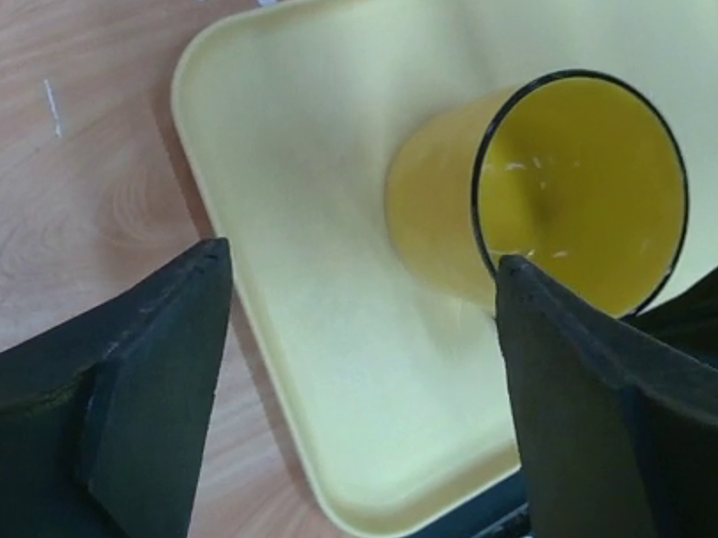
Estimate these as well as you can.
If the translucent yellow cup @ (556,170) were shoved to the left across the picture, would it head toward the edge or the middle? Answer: The middle
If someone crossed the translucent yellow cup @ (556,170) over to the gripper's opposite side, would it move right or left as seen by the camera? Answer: Left
